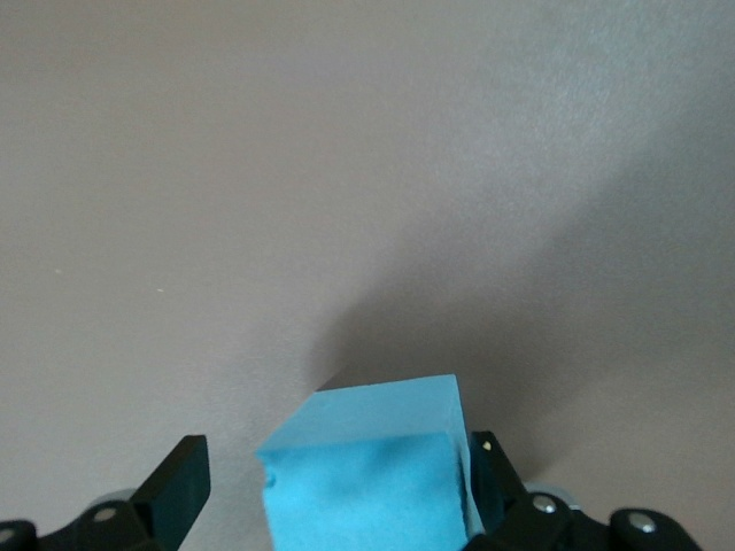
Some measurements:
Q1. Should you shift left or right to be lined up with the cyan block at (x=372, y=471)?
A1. Right

